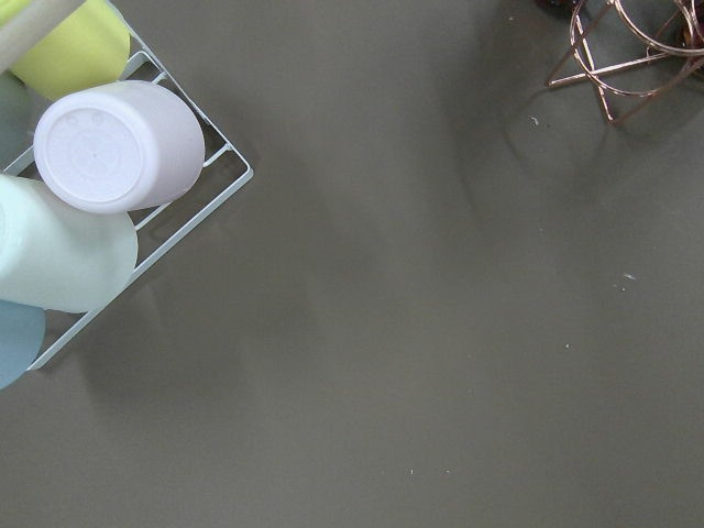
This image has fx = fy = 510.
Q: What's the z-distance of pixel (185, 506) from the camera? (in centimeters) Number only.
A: 37.4
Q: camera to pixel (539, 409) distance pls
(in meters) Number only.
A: 0.378
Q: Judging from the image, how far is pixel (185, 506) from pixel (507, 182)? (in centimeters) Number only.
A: 34.2
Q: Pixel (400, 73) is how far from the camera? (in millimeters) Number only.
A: 402
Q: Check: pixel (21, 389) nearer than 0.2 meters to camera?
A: nope
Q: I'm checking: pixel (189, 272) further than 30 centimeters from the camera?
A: yep
